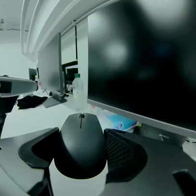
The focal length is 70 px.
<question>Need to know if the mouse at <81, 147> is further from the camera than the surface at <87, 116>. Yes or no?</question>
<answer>No.</answer>
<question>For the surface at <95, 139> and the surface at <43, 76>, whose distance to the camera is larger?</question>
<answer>The surface at <43, 76>.</answer>
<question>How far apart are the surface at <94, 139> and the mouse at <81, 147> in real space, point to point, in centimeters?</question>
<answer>1.8 cm.</answer>
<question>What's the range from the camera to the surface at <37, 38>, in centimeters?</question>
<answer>100.8 cm.</answer>
